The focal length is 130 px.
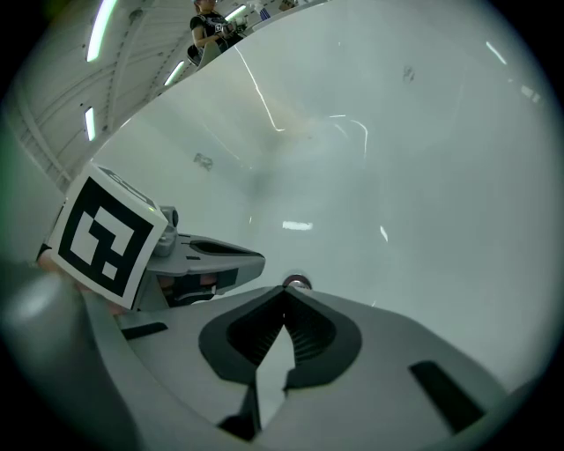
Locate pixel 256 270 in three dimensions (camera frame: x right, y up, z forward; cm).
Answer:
(-3.2, -5.7, 15.4)

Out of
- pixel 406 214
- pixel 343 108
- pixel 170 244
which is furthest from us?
pixel 343 108

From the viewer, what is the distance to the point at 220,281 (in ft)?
0.377

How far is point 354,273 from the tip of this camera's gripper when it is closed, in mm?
176

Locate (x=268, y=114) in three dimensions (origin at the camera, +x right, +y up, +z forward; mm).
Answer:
(-70, 529, 540)

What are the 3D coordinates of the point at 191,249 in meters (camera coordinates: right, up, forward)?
(-0.089, -0.026, 0.114)

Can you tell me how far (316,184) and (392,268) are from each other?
265 mm

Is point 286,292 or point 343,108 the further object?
point 343,108

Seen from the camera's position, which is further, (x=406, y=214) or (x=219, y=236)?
(x=219, y=236)

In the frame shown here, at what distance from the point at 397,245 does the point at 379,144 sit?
0.295m

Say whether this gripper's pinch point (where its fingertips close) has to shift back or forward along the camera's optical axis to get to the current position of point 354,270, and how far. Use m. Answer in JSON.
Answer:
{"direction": "forward", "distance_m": 0.108}

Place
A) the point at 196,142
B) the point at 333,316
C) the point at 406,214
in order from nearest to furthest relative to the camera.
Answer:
the point at 333,316 → the point at 406,214 → the point at 196,142

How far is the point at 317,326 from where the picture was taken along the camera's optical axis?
6.5cm

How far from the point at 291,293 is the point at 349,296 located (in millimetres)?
172

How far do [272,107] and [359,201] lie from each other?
0.608m

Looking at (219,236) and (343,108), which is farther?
(343,108)

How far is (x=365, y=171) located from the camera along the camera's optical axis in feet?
0.951

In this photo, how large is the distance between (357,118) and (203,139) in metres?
0.525

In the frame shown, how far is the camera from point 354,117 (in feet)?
1.212

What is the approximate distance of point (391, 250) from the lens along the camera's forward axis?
0.633ft

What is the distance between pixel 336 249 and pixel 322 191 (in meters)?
0.156

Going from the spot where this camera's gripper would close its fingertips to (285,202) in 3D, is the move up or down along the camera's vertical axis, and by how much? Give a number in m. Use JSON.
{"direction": "up", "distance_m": 0.114}

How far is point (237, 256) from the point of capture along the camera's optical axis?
142 millimetres

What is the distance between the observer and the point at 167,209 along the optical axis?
0.357 ft

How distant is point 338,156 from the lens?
35.8 cm

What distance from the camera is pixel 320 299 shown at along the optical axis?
82 mm

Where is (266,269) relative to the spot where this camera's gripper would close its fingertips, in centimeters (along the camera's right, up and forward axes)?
(-3.1, -5.7, 19.7)
